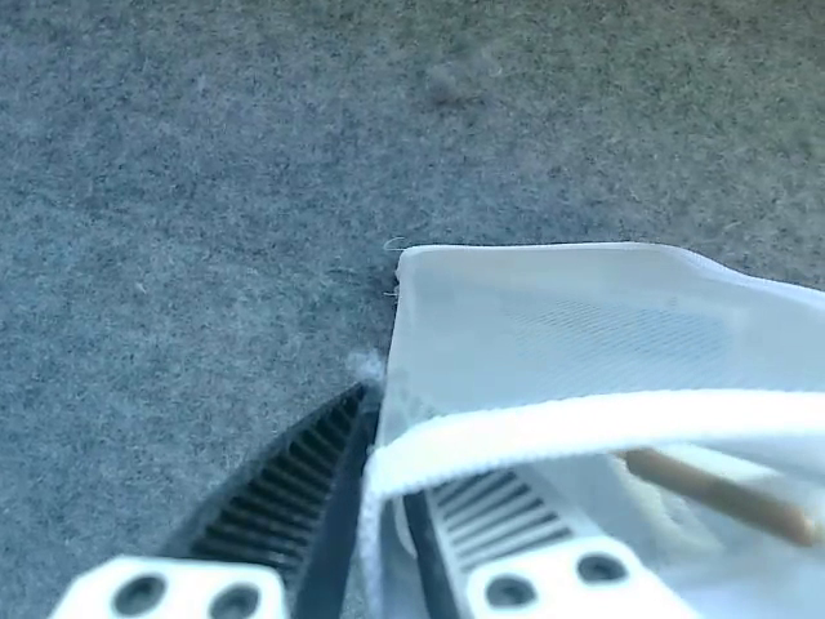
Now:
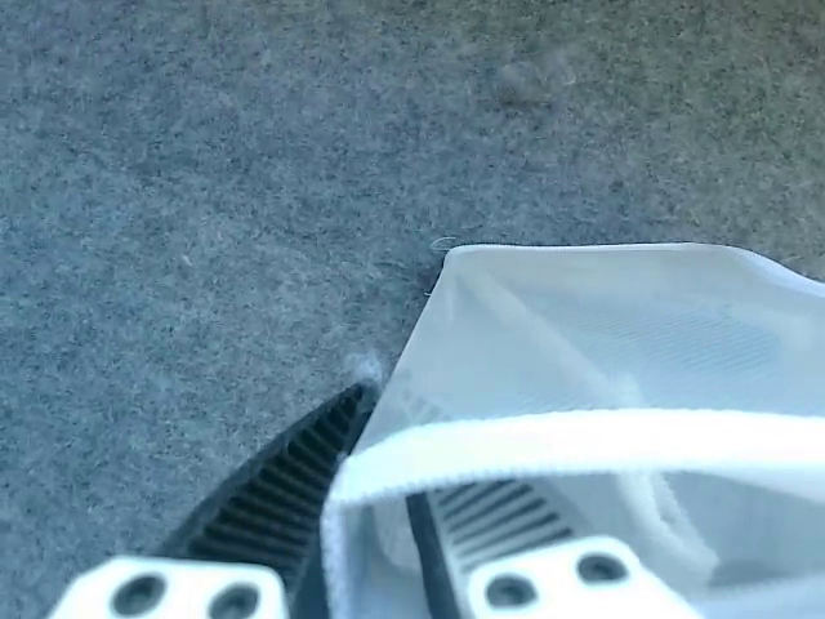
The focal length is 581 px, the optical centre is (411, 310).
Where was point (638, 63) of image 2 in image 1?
[565, 51]
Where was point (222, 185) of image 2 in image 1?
[169, 211]
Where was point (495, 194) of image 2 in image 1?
[437, 191]
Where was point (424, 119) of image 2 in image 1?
[361, 126]
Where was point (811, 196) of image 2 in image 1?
[746, 162]
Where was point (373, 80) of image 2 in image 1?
[308, 94]
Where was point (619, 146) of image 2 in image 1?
[553, 133]
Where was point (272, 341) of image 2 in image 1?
[232, 357]
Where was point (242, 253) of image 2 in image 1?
[195, 275]
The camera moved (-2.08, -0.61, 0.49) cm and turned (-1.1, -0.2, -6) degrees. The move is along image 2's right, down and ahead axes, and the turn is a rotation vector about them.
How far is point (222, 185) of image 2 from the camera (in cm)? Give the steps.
Same point in image 1: (169, 211)
Lens distortion: small
Corrected for the turn = (169, 211) rotated by (1.1, 0.2, 6) degrees = (183, 175)
Shift in x = 183 − 222 = -39 px
Pixels from centre = 183 − 411 = -228 px
Depth = (focal length × move right − pixels from centre × move ahead) / shift = (581 × (-2.08) − (-228) × 0.49) / (-39) = (-1208.48 − (-111.72)) / (-39) = -1096.76 / (-39) = 28.1 cm
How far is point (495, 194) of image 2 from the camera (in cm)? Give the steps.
Same point in image 1: (437, 191)
Lens distortion: small
Corrected for the turn = (437, 191) rotated by (1.1, 0.2, 6) degrees = (452, 183)
Shift in x = 452 − 495 = -43 px
Pixels from centre = 452 − 411 = 41 px
Depth = (focal length × move right − pixels from centre × move ahead) / shift = (581 × (-2.08) − 41 × 0.49) / (-43) = (-1208.48 − 20.09) / (-43) = -1228.57 / (-43) = 28.6 cm
